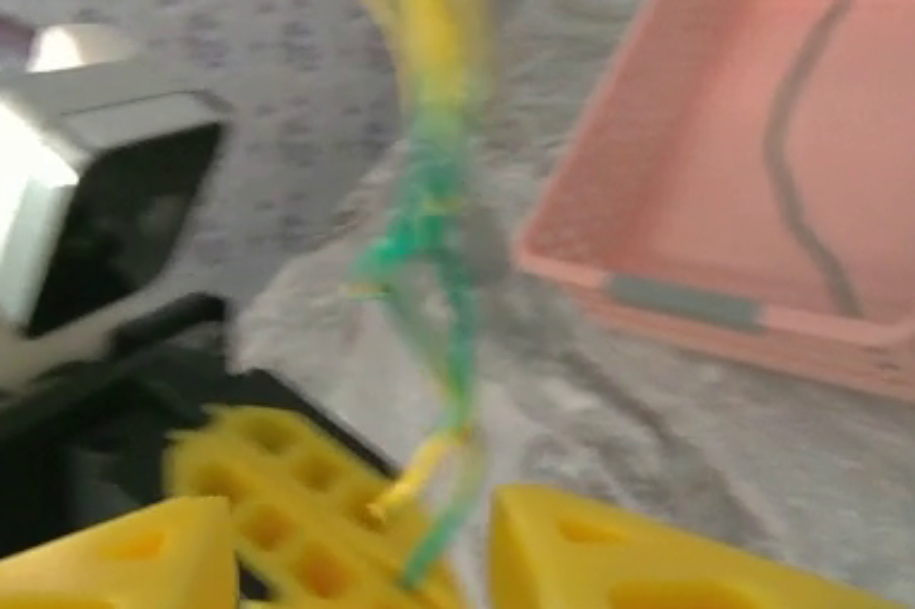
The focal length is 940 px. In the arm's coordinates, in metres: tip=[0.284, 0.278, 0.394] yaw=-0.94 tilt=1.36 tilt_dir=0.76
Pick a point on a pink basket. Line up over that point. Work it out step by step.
Pink basket: pixel (731, 320)
Going straight down, the gripper lands: below the picture
Offset right in the picture ≈ 0.019 m
Offset up in the picture ≈ 0.233 m
Picture right, in the arm's axes = (cos(yaw), sin(yaw)) = (cos(-0.94), sin(-0.94)) = (0.590, -0.808)
Picture up, in the arm's axes = (-sin(yaw), cos(yaw)) = (0.808, 0.590)
Move = offset right × picture right + offset up × picture up = 0.019 × (0.590, -0.808) + 0.233 × (0.808, 0.590) = (0.199, 0.122) m
Target = tip + move = (0.284, 0.278) + (0.199, 0.122) = (0.483, 0.400) m
Distance to move = √(0.199² + 0.122²) = 0.233 m
Lined up already (within 0.02 m)? 0.233 ≥ 0.02, so no
